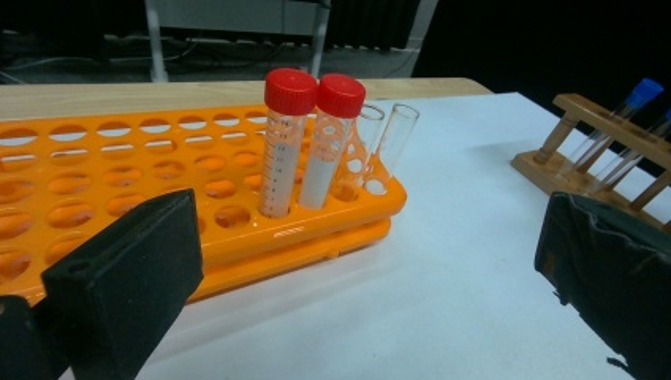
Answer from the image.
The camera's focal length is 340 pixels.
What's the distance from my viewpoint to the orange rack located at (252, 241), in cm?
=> about 17.1 cm
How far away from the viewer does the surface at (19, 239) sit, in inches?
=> about 5.6 in
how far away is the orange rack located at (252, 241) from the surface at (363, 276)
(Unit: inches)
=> about 3.3 in
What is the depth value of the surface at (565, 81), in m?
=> about 0.987 m
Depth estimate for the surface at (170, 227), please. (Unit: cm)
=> about 7.3 cm
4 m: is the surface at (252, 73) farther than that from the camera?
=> no
